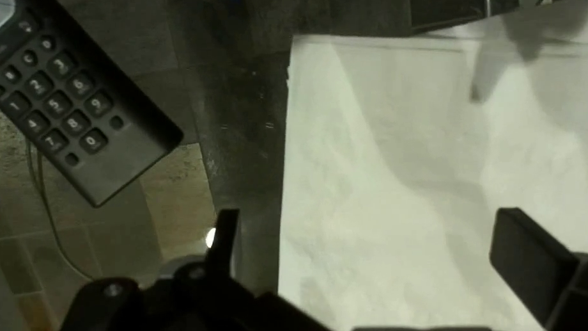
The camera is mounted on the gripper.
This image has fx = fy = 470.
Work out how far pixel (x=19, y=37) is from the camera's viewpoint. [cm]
17.9 cm.
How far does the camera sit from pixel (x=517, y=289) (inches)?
5.7 in.
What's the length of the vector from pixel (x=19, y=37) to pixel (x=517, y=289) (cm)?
19.8 cm.
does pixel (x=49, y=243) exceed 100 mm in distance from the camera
Yes.
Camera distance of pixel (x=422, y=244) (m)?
0.241 m.
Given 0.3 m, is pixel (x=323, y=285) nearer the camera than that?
Yes.
